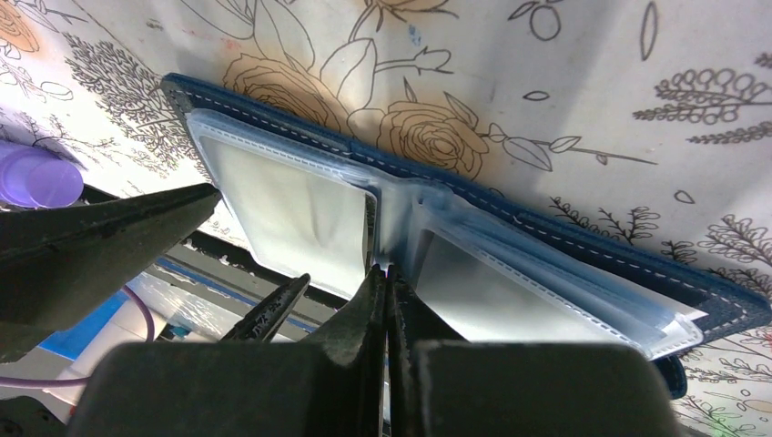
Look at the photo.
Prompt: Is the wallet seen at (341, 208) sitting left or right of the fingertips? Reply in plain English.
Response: Relative to the end effector, the wallet seen at (341, 208) falls on the left.

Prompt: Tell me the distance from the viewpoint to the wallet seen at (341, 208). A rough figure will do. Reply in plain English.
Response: In this image, the depth of the wallet seen at (341, 208) is roughly 5 inches.

